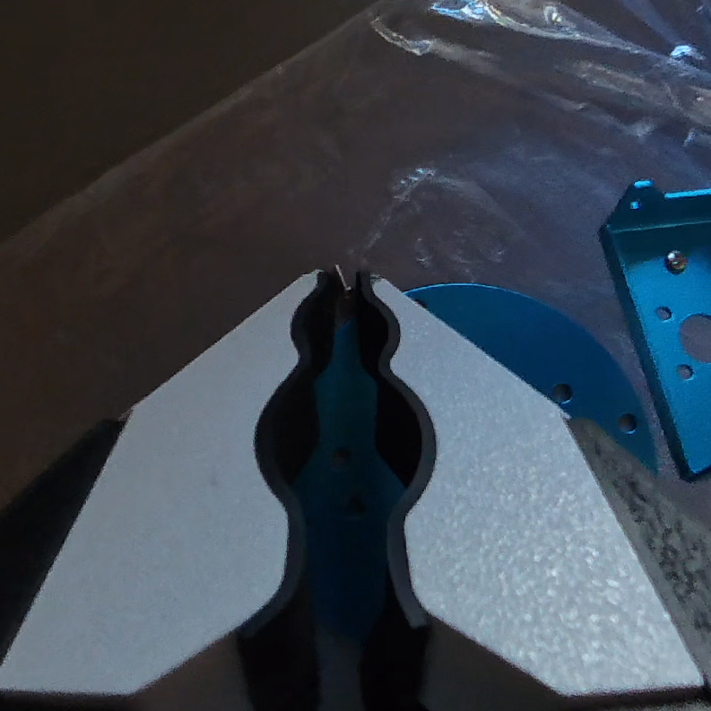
which one closer to camera, the point at x=20, y=163 or the point at x=585, y=579?
A: the point at x=20, y=163
B: the point at x=585, y=579
-> B
Is the camera closer to the point at x=349, y=679 than to the point at x=606, y=601?
A: Yes
B: No
-> B
Where along the depth axis is the point at x=189, y=327, counting from the camera?
A: 91 mm
B: 151 mm
-> B
What's the z-distance of the point at x=98, y=140 from the camera?
A: 157 mm
B: 341 mm
C: 72 mm
D: 741 mm
-> A
